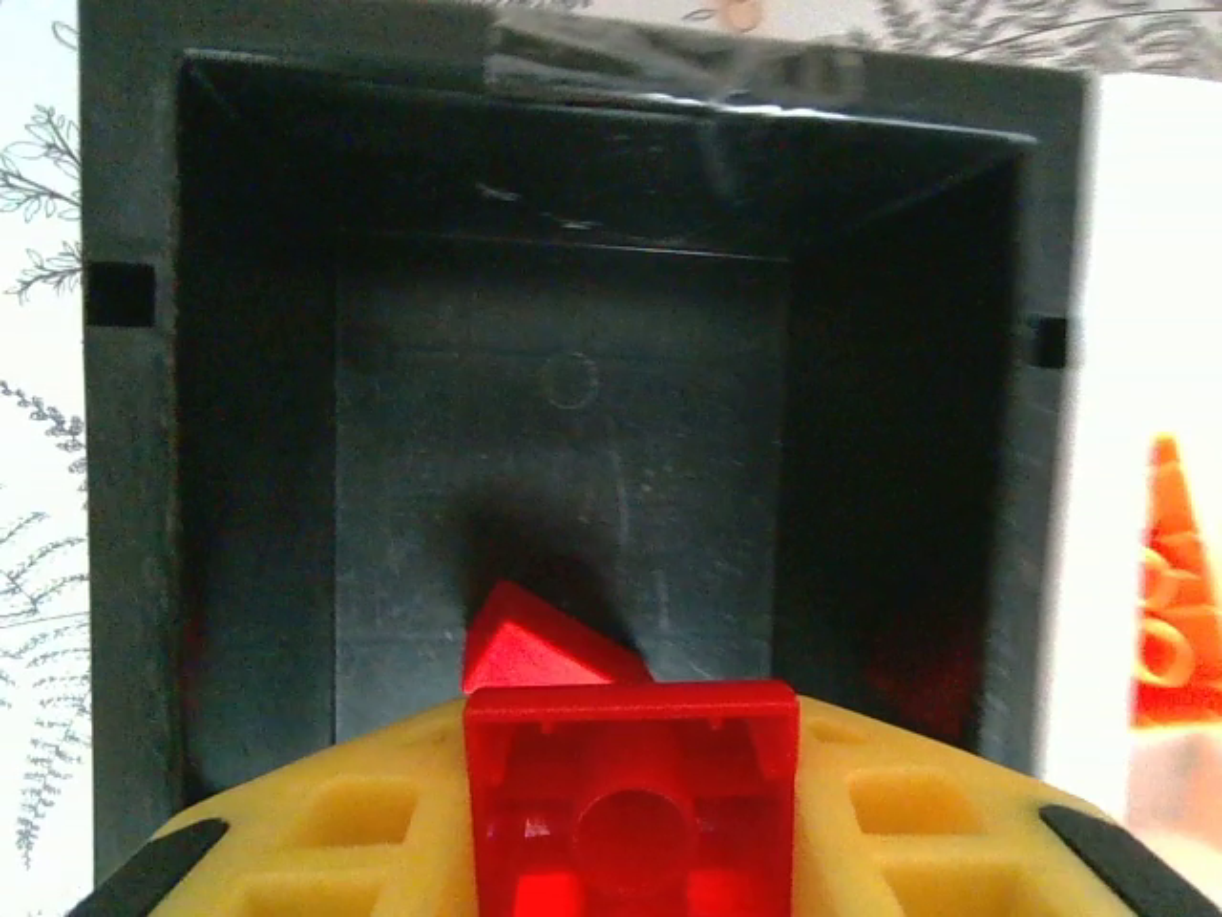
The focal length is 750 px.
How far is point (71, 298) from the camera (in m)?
0.15
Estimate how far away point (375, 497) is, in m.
0.16
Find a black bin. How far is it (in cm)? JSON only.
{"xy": [663, 329], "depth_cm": 16.2}
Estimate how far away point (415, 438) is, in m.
0.16
